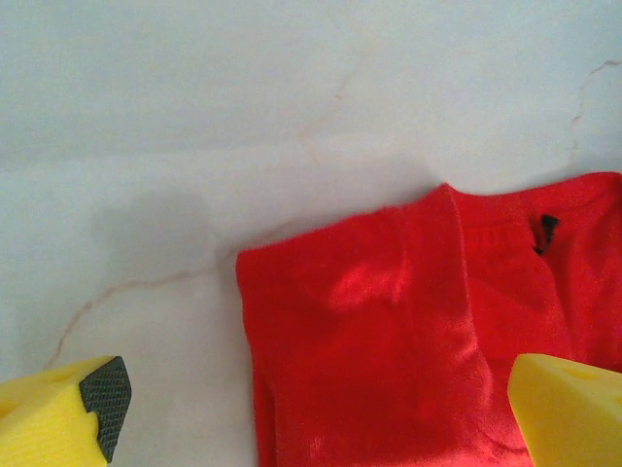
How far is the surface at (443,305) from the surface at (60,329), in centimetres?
About 11.5 centimetres.

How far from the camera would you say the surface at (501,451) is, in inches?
About 5.2 inches.

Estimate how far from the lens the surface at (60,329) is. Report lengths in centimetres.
About 10.5 centimetres.

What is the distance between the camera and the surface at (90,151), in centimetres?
About 10.7 centimetres.

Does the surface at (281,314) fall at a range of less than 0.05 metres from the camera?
No.

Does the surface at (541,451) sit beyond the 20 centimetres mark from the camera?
No.

